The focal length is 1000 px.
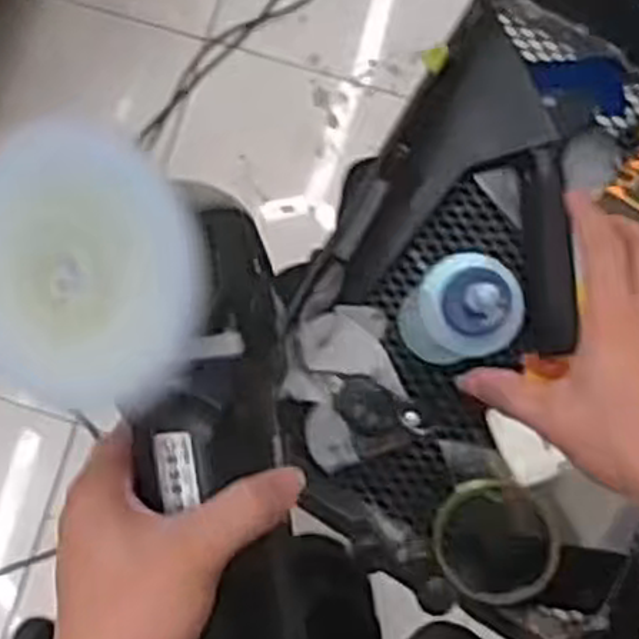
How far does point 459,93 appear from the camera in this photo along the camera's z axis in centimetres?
76.2

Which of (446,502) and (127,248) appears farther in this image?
(446,502)

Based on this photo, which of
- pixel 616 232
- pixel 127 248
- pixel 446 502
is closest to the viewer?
pixel 127 248

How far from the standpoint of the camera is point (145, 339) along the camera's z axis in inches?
14.13

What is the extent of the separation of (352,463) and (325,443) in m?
0.025

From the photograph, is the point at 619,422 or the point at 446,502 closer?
the point at 619,422

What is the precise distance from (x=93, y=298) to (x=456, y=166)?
0.445 m

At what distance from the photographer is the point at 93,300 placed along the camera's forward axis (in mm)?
361

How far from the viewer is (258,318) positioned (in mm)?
439

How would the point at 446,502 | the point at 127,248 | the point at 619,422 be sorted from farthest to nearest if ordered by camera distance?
the point at 446,502 → the point at 619,422 → the point at 127,248

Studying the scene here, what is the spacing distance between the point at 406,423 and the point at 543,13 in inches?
13.12

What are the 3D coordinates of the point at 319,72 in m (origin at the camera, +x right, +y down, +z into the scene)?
(0.000, -0.371, 1.487)

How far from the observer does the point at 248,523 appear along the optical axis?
41.8cm

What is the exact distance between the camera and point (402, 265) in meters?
0.759

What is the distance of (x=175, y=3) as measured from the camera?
1.510 m

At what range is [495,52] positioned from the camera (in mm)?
760

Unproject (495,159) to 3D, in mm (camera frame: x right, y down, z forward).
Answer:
(130, -119, 748)

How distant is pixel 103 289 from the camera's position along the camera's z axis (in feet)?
1.180

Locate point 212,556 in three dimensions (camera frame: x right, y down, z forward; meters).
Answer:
(-0.044, 0.097, 0.414)

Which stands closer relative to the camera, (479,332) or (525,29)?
(479,332)

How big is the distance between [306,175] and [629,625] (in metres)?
0.910

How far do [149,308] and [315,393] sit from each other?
15.58 inches

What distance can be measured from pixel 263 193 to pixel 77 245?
3.714ft
